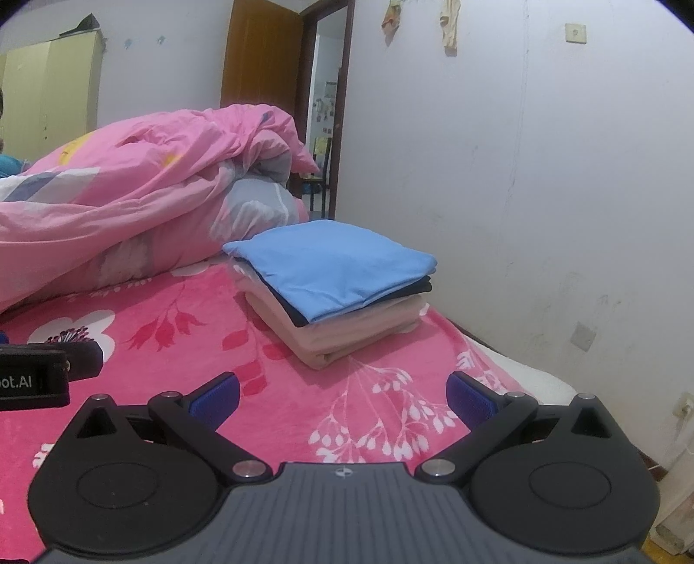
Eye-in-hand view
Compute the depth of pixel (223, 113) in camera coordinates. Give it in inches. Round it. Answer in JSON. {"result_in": 30}
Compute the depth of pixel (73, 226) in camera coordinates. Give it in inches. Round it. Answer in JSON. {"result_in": 15}
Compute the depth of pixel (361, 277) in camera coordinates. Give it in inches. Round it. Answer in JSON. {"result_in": 17}
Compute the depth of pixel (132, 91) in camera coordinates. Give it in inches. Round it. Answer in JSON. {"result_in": 63}
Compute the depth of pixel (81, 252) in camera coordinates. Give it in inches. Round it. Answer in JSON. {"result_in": 17}
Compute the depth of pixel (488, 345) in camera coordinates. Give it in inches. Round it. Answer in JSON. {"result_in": 52}
